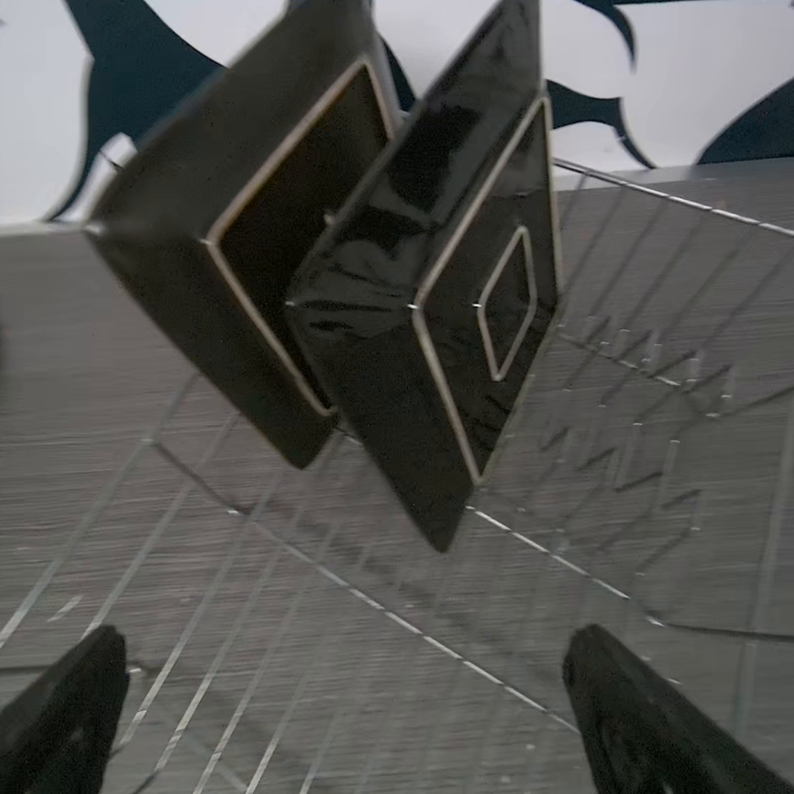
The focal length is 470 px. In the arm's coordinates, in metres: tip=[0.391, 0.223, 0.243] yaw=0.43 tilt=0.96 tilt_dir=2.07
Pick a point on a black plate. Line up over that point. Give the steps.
Black plate: at (423, 300)
Where the gripper would land: (380, 650)
Gap right in the image: about 0.025 m
Gap up in the image: about 0.110 m
Image right, in the arm's axes = (cos(yaw), sin(yaw)) = (cos(0.43), sin(0.43)) = (0.909, 0.417)
Image up, in the arm's axes = (-sin(yaw), cos(yaw)) = (-0.417, 0.909)
Move = gap right * image right + gap up * image up = 0.025 * (0.909, 0.417) + 0.110 * (-0.417, 0.909) = (-0.023, 0.110) m
Goal = tip + move = (0.391, 0.223) + (-0.023, 0.110) = (0.368, 0.333) m
Distance to move = sqrt((-0.023)^2 + 0.110^2) = 0.112 m
Lined up to begin with (within 0.02 m)? 0.112 >= 0.02, so no
